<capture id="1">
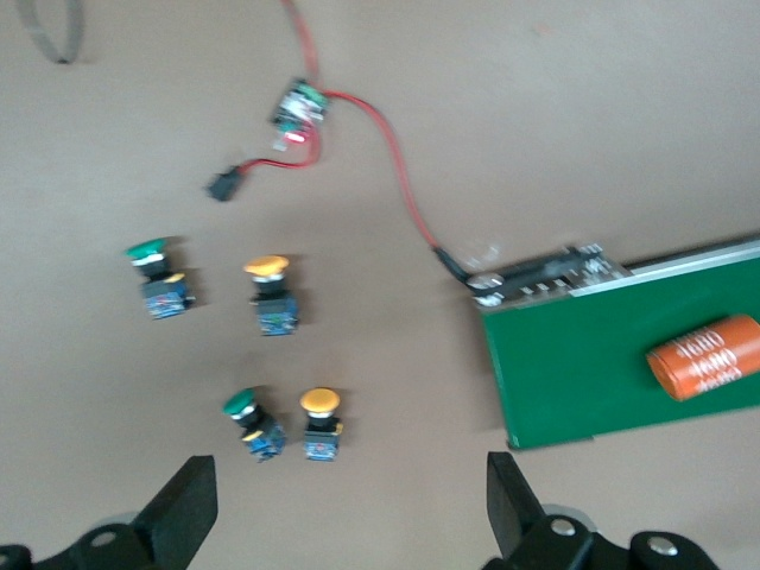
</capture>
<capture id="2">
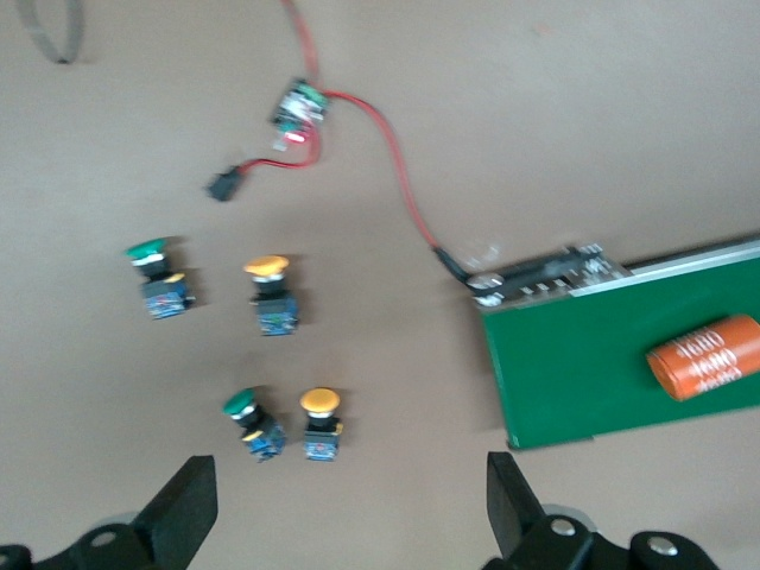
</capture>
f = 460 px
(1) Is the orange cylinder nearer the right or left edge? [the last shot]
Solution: right
